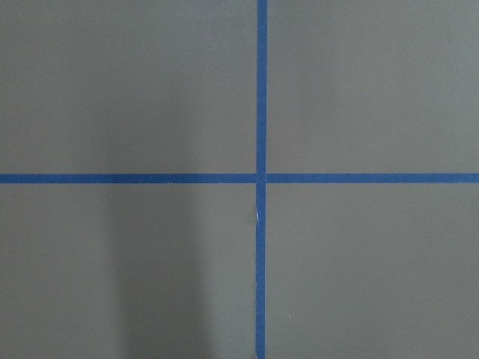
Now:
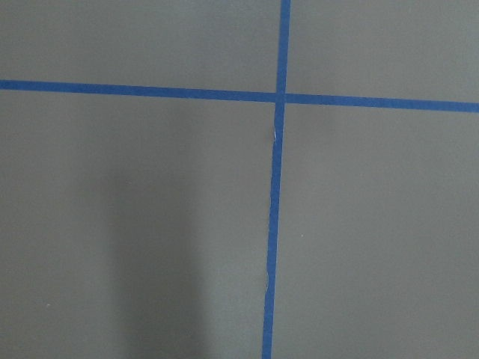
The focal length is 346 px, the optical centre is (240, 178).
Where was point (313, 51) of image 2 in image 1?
[292, 129]
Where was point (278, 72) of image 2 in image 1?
[258, 153]
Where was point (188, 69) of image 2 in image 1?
[167, 154]
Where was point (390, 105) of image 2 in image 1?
[373, 179]
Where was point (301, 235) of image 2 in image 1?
[289, 315]
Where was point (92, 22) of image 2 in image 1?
[67, 112]
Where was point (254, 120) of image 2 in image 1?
[235, 202]
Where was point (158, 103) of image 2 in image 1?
[138, 190]
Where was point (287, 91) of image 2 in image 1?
[267, 171]
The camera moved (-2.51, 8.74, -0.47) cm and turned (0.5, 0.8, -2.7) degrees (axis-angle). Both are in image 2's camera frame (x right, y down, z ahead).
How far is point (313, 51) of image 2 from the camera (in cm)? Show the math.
Match in image 1: (292, 129)
Lens distortion: small
Without the rotation = (292, 129) rotated by (-0.5, -0.8, 2.7) degrees = (289, 135)
Shift in y = 135 - 51 = 84 px
Pixels from centre = 135 - 178 = -43 px
Depth = (focal length × move down - pixels from centre × move ahead) / shift = (346 × 8.74 - (-43) × (-0.47)) / 84 = (3024.04 - 20.21) / 84 = 3003.83 / 84 = 35.8 cm
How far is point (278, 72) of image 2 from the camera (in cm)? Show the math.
Match in image 1: (258, 153)
Lens distortion: small
Without the rotation = (258, 153) rotated by (-0.5, -0.8, 2.7) degrees = (254, 157)
Shift in y = 157 - 72 = 85 px
Pixels from centre = 157 - 178 = -21 px
Depth = (focal length × move down - pixels from centre × move ahead) / shift = (346 × 8.74 - (-21) × (-0.47)) / 85 = (3024.04 - 9.87) / 85 = 3014.17 / 85 = 35.5 cm
